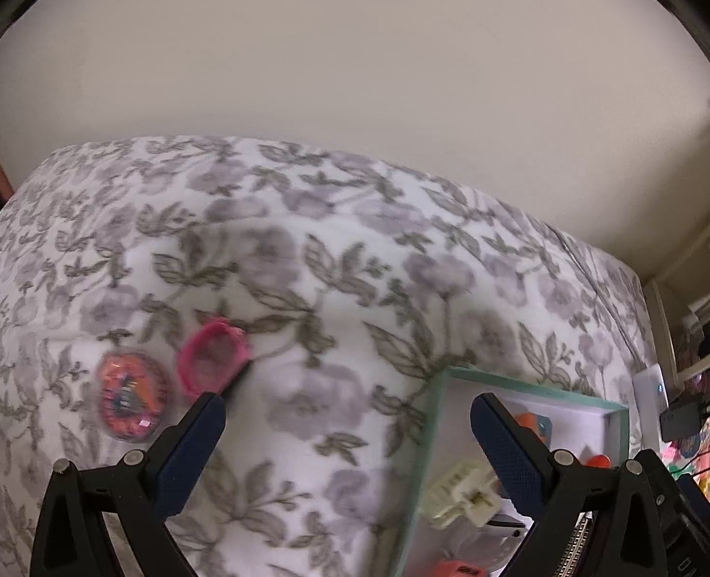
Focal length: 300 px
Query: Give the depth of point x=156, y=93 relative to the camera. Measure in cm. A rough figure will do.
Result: About 31 centimeters.
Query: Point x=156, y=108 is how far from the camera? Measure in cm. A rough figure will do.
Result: About 33 centimeters.
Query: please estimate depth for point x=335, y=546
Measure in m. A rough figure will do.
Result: About 0.14 meters.
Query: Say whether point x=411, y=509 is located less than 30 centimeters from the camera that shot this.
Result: Yes.
